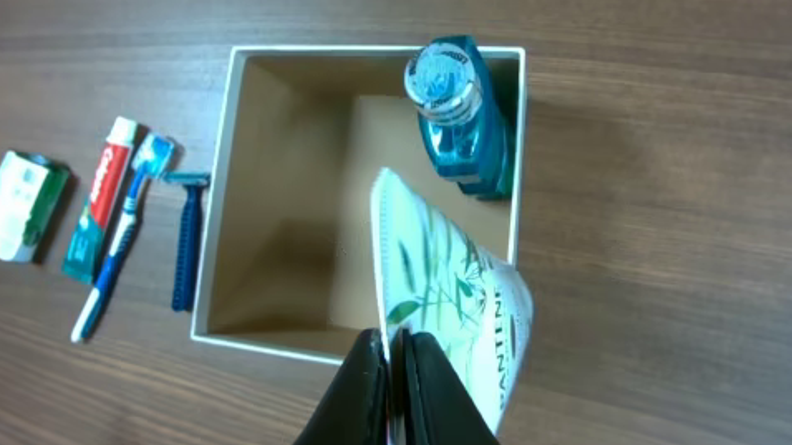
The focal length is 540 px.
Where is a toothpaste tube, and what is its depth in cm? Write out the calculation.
Pixel: (90, 232)
Opposite edges: (76, 278), (129, 119)
Apparent size = √((129 − 76)² + (278 − 119)²) = 168 px
True size ≈ 14.4 cm
Distance from the camera = focal length × true size ÷ apparent size = 540 × 14.4 ÷ 168 = 46.3 cm
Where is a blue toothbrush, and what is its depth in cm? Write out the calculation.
Pixel: (156, 148)
Opposite edges: (71, 341), (161, 137)
Apparent size = √((161 − 71)² + (341 − 137)²) = 223 px
True size ≈ 18.6 cm
Distance from the camera = focal length × true size ÷ apparent size = 540 × 18.6 ÷ 223 = 45.0 cm
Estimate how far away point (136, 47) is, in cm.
49.1
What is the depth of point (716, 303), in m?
0.350
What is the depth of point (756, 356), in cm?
33.9
